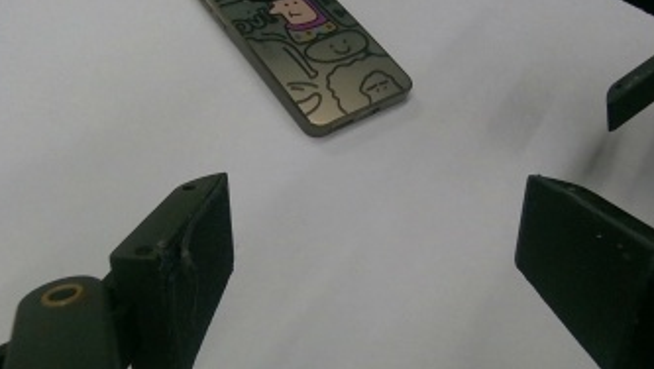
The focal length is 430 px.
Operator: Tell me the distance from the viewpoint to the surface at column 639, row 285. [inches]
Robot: That's 2.7 in.
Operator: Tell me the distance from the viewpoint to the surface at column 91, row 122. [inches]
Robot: That's 8.7 in.
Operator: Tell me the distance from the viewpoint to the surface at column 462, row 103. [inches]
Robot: That's 11.0 in.
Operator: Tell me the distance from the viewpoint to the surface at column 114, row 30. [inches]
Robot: That's 10.2 in.
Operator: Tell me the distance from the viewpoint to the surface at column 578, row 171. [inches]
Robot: That's 10.4 in.
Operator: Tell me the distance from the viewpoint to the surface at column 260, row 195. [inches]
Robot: That's 8.5 in.
